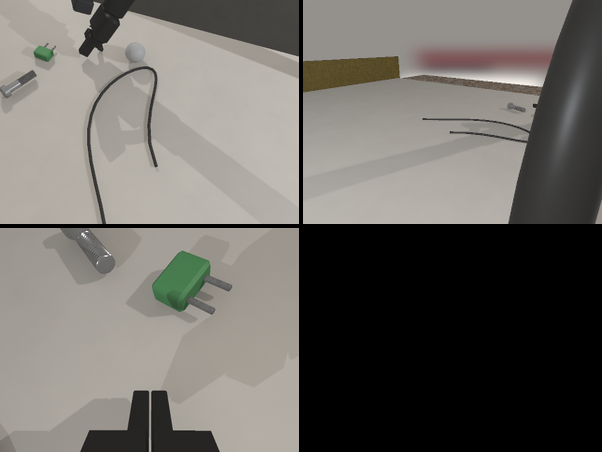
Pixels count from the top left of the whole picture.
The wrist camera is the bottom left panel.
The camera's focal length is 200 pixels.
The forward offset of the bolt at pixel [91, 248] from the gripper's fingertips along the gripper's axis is three inches.
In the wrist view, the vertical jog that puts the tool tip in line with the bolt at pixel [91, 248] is three inches up.
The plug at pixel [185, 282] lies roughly three inches from the fingertips.
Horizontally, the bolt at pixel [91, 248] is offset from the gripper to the left.
